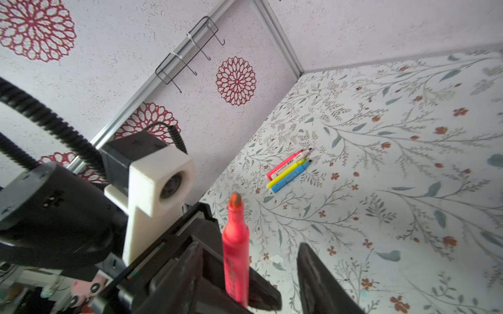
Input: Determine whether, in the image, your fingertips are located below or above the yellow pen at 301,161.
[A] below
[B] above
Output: [A]
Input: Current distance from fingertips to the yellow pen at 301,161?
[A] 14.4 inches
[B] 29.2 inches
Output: [A]
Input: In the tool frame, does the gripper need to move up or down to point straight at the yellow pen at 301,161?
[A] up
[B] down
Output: [B]
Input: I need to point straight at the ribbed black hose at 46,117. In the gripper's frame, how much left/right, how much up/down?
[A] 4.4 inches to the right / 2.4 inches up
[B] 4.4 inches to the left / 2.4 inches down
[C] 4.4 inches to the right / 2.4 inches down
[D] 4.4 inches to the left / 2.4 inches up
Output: [D]
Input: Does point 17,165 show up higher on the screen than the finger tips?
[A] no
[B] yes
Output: [B]
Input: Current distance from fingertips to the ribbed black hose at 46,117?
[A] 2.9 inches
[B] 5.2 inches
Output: [B]
